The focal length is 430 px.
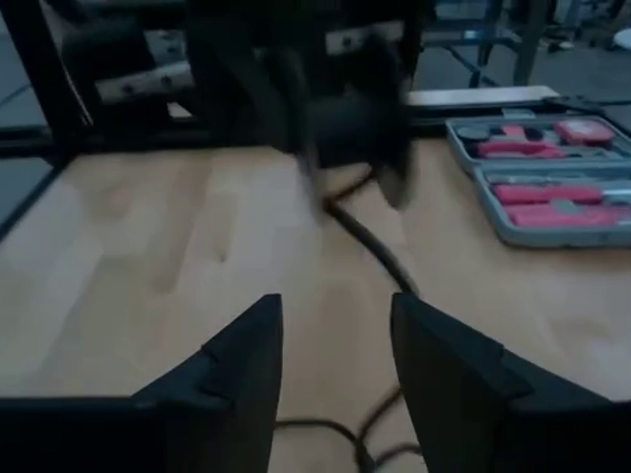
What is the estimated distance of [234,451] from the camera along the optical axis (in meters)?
0.06

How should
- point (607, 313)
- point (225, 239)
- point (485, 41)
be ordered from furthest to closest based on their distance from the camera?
1. point (485, 41)
2. point (225, 239)
3. point (607, 313)

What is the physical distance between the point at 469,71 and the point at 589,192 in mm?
3014

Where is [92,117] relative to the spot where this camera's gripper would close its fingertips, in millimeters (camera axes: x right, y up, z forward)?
(-121, 81, 106)

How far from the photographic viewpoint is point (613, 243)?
39.5 centimetres

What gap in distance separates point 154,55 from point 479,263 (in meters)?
0.31

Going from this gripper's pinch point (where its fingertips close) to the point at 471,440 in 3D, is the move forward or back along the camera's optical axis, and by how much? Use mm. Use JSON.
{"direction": "back", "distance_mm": 43}

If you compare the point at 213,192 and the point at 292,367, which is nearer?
the point at 292,367

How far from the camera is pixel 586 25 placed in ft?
11.82

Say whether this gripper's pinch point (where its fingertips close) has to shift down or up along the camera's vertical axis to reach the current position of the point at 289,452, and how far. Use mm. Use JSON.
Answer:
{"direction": "down", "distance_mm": 111}

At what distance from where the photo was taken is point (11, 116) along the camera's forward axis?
254.9cm

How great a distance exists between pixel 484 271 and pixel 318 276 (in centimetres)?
14.5

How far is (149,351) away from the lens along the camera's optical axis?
316 millimetres

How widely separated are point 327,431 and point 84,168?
1.557ft

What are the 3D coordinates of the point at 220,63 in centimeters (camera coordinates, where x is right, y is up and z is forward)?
(-4.6, 8.3, 20.3)

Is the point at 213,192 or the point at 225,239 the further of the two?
the point at 213,192

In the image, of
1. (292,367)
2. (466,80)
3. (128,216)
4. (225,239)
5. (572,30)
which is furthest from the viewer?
(572,30)

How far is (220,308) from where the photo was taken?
35.1cm

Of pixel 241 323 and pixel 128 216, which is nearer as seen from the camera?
pixel 241 323

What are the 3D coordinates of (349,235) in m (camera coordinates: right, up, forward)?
(0.032, 0.001, 0.425)

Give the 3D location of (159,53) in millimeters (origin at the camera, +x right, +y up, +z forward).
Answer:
(-80, 94, 216)

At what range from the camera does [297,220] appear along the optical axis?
448mm

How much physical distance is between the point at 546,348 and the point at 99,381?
0.32 m

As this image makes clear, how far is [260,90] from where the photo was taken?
0.628ft

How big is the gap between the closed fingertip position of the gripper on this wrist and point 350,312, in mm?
241

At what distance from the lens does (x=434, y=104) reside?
2.116 feet

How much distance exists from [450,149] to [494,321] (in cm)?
28.8
